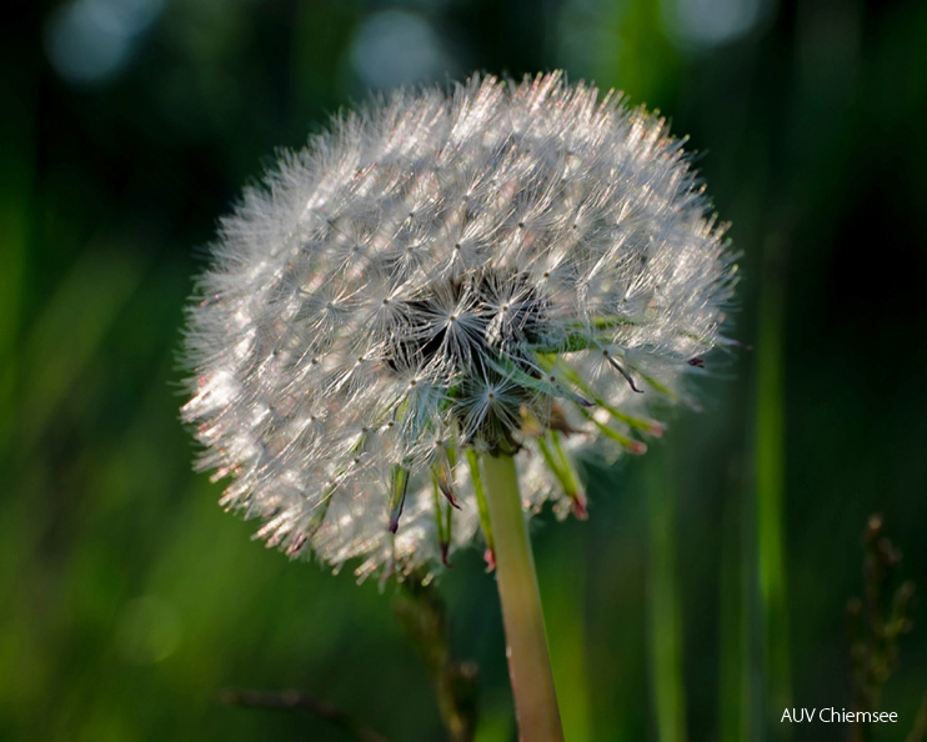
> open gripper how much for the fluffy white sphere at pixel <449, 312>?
4.6 cm.
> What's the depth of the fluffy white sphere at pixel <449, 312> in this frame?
10.0 cm.
